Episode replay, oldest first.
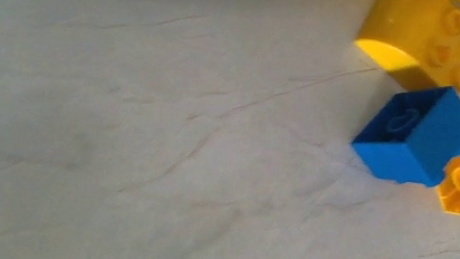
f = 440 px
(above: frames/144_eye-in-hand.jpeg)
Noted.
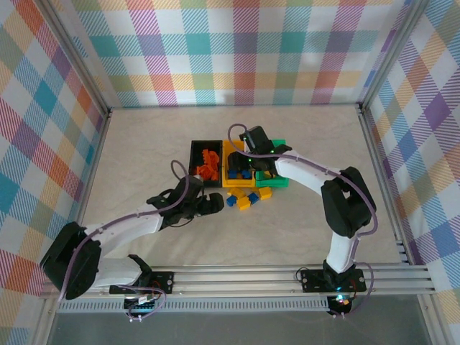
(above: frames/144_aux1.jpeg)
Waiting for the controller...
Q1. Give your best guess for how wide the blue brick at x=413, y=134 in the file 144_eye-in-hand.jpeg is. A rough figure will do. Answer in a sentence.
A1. It's about 4 cm across.

